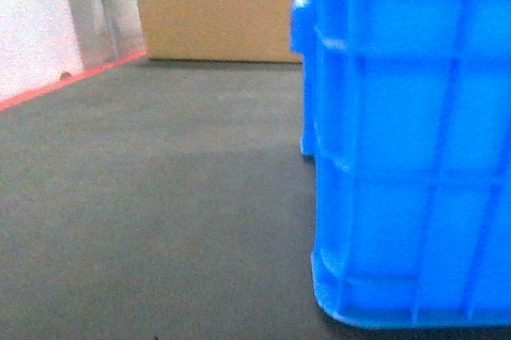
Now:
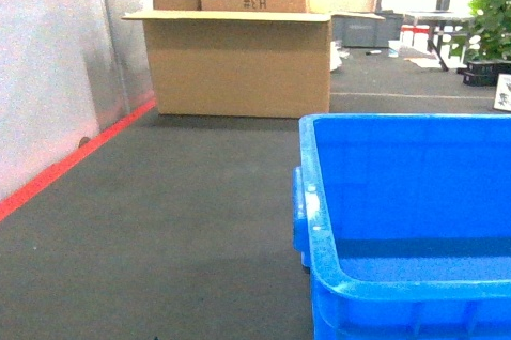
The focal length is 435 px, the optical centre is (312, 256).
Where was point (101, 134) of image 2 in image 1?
[84, 71]
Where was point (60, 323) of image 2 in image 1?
[14, 199]
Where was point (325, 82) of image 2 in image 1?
hidden
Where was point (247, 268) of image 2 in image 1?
[238, 161]
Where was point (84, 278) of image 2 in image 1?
[49, 166]
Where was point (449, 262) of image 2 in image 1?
hidden
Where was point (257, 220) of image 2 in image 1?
[250, 128]
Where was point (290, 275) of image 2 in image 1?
[287, 166]
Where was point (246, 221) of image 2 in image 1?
[238, 128]
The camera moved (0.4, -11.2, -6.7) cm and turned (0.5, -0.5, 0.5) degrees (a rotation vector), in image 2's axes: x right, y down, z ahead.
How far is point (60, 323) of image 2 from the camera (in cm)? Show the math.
In image 1: (14, 199)
Lens distortion: small
Corrected for the turn = (14, 199) rotated by (-0.5, 0.5, -0.5) degrees = (19, 206)
Disparity in y = 206 - 323 = -117 px
Pixels from centre = 206 - 256 = -50 px
Depth = (focal length * move down - pixels from centre * move ahead) / disparity = (435 * (-11.2) - (-50) * (-6.7)) / (-117) = (-4872 - 335) / (-117) = -5207 / (-117) = 44.5 cm
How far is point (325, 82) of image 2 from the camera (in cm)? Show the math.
In image 1: hidden, so can't triangulate
Depth ≈ 109.6 cm
